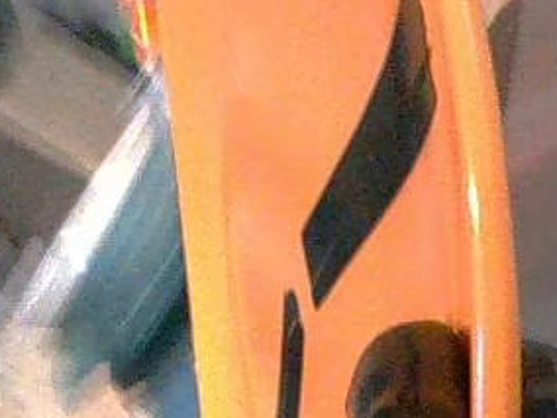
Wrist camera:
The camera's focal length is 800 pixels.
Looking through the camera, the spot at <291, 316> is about 193 millimetres away.
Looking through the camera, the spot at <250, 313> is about 242 millimetres away.
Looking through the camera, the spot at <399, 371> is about 76 millimetres away.
